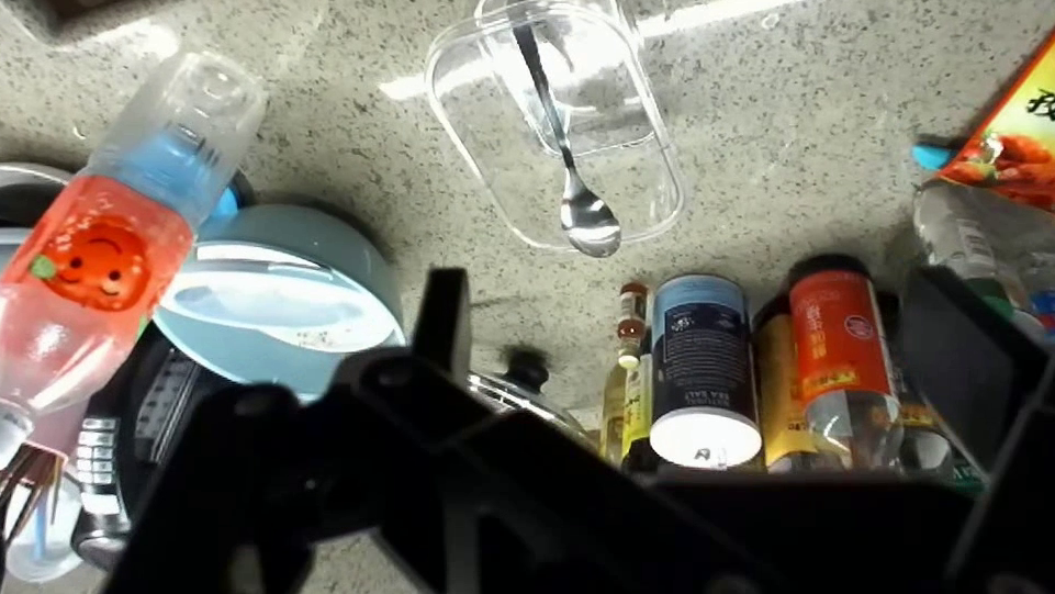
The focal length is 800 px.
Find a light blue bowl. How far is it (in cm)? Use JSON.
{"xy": [315, 242], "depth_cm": 61.7}
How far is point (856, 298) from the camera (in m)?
0.629
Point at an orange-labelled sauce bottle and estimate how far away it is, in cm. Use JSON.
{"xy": [839, 329], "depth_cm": 61.0}
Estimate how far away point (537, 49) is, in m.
0.537
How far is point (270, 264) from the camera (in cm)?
58.4
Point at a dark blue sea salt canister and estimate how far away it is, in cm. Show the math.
Location: (706, 363)
Opposite edges: (653, 371), (750, 371)
Apparent size = 750 - 653 = 97 px
True size ≈ 7.7 cm
Distance = focal length × true size / apparent size = 800 × 7.7 / 97 = 63.5 cm
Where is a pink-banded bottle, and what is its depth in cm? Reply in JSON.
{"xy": [97, 253], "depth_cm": 45.3}
